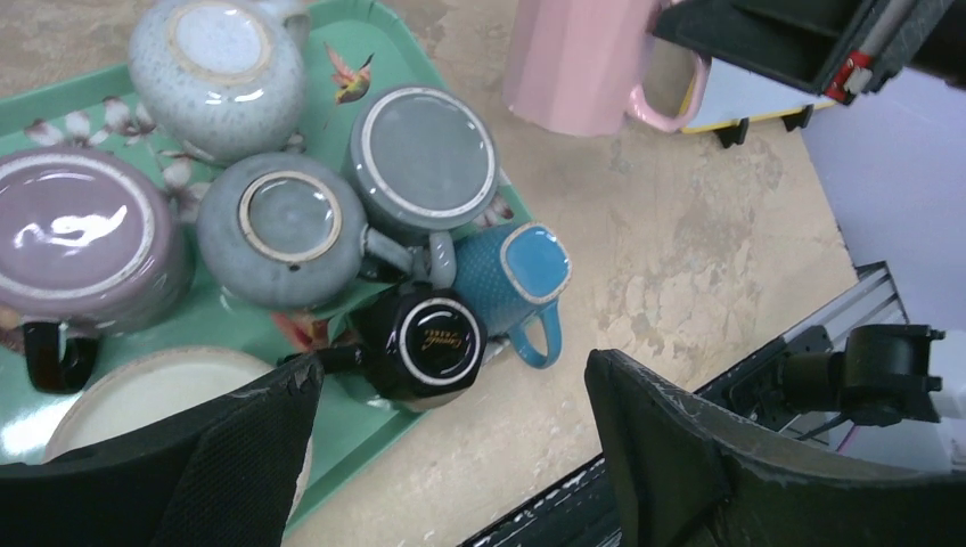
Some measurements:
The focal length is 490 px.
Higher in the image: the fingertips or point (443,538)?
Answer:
the fingertips
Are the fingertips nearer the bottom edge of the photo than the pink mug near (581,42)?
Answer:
yes
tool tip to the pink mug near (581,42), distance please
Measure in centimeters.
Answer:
18.6
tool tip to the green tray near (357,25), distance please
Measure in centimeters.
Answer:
36.5
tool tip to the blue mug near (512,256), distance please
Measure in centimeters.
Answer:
16.5
